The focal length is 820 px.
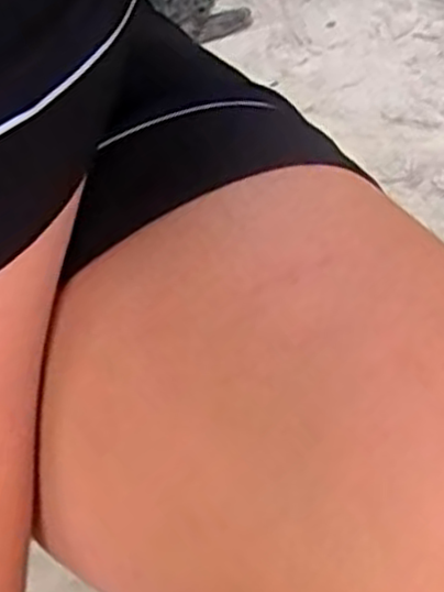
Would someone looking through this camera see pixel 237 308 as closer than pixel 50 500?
Yes

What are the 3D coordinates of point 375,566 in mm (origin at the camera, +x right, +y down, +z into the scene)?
(36, 62, 195)

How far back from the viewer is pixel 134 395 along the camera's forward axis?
0.749 feet

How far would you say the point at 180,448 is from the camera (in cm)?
21.9

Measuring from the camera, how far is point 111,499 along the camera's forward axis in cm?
23.8

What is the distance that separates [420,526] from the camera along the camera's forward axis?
191mm

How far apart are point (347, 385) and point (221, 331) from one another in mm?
36

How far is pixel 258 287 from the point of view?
218 millimetres

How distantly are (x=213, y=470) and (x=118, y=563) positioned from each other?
0.053 meters

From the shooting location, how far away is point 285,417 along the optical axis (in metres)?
0.202

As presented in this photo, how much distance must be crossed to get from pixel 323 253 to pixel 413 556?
0.079 metres

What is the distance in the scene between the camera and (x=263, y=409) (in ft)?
0.671

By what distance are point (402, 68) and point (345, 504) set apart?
894 millimetres

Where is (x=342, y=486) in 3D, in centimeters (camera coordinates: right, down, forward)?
(2.8, 4.4, 19.6)

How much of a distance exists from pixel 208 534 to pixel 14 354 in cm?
7.3

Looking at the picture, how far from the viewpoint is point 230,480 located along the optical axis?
211mm

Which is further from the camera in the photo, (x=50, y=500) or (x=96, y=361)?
(x=50, y=500)

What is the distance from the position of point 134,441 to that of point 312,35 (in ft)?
2.972

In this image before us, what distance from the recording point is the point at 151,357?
0.224m

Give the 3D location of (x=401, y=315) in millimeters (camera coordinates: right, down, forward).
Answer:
(46, 5, 208)

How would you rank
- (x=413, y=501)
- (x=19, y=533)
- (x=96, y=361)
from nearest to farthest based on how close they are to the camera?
(x=413, y=501) → (x=96, y=361) → (x=19, y=533)

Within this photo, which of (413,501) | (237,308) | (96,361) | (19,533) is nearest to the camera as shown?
(413,501)

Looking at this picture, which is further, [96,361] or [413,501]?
[96,361]
